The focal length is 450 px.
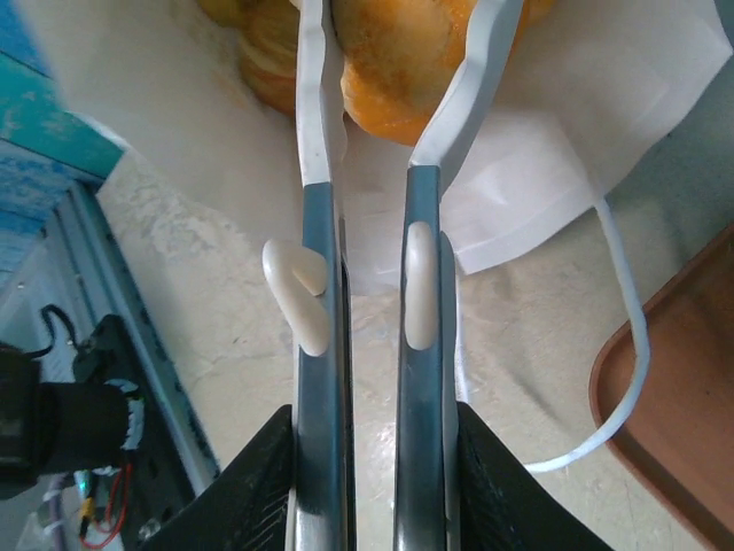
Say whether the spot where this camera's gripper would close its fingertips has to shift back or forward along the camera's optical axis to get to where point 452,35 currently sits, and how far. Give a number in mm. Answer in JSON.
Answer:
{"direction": "forward", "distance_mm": 29}

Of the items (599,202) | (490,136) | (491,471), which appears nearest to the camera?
(491,471)

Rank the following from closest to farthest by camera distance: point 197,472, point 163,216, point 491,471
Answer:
point 491,471 < point 197,472 < point 163,216

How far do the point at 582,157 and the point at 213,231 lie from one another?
0.27 m

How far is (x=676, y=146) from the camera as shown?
0.658 ft

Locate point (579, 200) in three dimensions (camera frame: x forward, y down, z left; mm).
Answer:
(217, -35, -103)

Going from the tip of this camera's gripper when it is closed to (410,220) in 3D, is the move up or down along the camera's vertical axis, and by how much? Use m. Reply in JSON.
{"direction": "up", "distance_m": 0.043}

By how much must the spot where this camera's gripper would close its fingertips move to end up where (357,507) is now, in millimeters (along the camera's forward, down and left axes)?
(145, 94, 7)

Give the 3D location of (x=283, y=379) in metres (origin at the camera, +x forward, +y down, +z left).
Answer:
(0.287, 0.068, 0.053)

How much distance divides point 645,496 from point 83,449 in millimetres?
331

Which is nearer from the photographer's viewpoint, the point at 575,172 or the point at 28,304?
the point at 575,172

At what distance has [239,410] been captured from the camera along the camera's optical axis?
301 mm

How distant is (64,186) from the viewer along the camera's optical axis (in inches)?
20.46

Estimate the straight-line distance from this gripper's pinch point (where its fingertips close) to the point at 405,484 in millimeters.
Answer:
22

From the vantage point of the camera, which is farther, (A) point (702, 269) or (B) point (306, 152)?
(A) point (702, 269)

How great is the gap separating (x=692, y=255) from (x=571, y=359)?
0.07 meters

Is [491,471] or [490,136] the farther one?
[490,136]

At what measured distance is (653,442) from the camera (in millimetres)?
177

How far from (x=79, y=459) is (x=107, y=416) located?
3.1cm

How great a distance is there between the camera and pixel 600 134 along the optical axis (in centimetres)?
21.7

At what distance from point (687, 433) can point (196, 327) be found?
1.013ft

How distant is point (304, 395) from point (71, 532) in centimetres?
40.7

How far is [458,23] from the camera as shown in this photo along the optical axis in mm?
123

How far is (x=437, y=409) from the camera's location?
0.08 metres

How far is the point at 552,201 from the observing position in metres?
0.22

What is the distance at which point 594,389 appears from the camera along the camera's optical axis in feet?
0.61

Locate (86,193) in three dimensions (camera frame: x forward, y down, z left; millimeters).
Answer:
(516, -92, 325)
